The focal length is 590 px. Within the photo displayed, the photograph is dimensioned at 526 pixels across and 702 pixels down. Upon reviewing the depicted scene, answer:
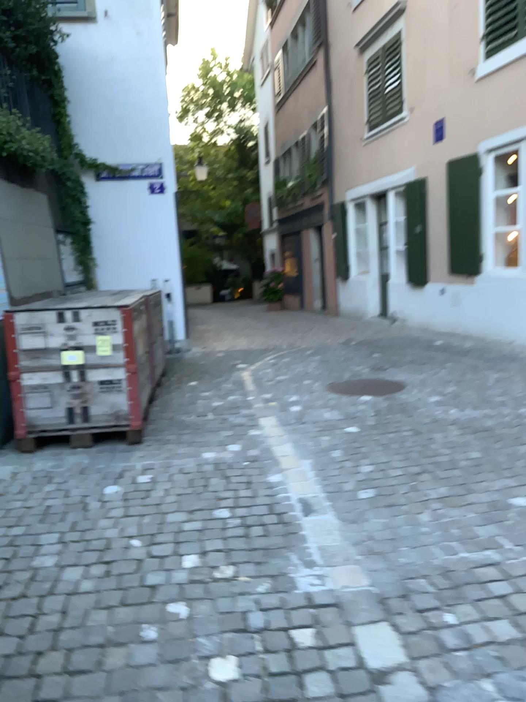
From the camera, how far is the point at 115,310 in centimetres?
389

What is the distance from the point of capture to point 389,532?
8.46 feet

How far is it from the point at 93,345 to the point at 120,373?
0.84 feet

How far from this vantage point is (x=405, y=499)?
2.88m

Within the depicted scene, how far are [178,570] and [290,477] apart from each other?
1.05m

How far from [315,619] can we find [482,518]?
103 cm

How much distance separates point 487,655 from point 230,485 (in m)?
1.65

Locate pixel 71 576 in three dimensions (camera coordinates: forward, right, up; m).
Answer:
(2.34, -0.76, -0.93)

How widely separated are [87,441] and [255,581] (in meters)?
2.15

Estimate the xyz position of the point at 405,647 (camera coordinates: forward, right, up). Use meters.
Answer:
(1.85, 0.45, -0.96)

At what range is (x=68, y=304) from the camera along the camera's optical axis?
152 inches

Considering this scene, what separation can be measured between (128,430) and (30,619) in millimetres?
1970

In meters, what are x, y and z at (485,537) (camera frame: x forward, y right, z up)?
(2.46, 0.94, -0.82)

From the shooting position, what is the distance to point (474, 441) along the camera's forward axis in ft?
11.5

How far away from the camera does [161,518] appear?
2811 mm

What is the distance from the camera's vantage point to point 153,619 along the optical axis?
205cm

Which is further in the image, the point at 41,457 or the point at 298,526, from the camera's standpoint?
the point at 41,457

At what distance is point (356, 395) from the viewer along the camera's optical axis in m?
4.82

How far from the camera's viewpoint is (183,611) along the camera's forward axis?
6.83ft
